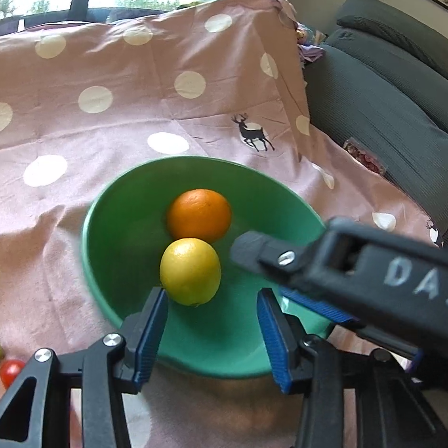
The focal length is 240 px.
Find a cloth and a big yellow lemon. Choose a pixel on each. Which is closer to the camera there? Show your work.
Cloth: pixel (147, 100), depth: about 41.4 cm
Big yellow lemon: pixel (189, 266), depth: about 17.2 cm
Comparison: 17.2 < 41.4
Answer: big yellow lemon
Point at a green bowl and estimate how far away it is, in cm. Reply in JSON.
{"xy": [215, 339], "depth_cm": 19.1}
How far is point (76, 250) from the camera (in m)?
0.184
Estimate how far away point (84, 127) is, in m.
0.341
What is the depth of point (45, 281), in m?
0.167
